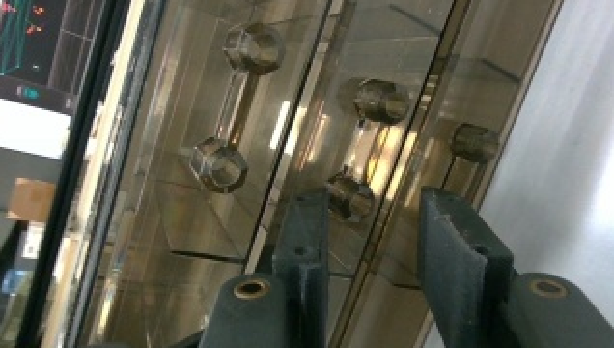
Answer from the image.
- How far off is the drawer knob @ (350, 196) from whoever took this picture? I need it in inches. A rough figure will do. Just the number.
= 4
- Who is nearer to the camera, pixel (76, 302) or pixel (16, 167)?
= pixel (76, 302)
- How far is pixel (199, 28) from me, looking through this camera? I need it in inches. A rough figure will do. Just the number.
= 3
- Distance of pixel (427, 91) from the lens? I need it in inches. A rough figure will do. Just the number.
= 4
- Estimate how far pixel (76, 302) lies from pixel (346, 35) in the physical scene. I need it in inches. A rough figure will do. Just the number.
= 3
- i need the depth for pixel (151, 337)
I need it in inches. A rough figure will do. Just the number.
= 3
